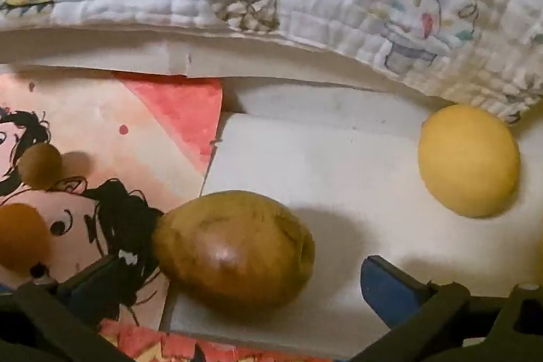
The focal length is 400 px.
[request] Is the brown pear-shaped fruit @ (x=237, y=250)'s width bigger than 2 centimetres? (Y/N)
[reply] Y
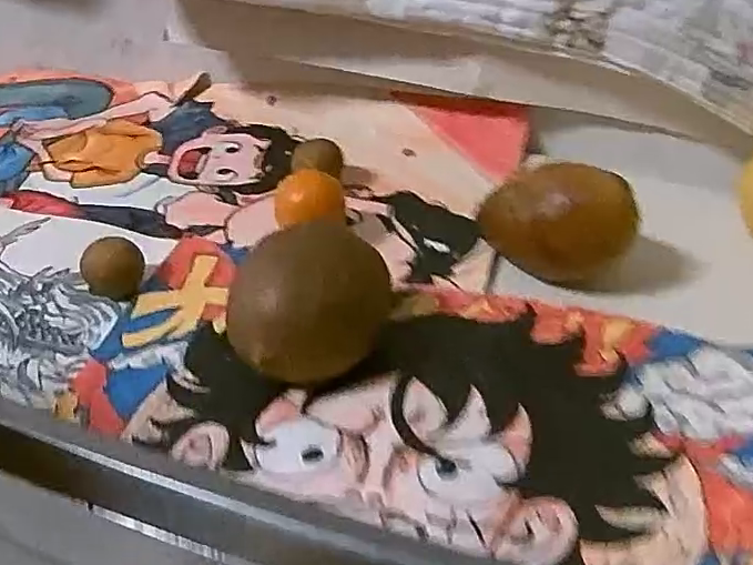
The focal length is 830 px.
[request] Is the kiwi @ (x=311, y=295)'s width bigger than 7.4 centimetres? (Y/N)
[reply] N
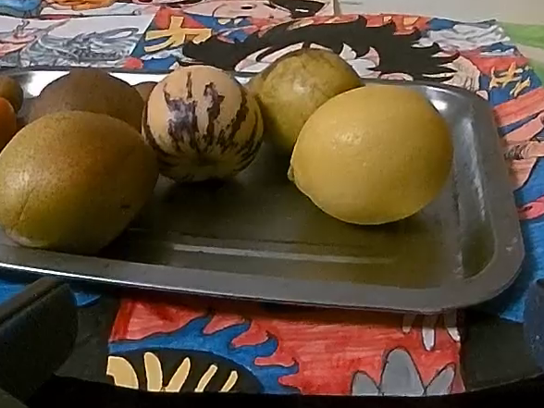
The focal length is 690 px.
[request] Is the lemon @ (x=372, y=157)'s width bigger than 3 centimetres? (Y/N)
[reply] Y
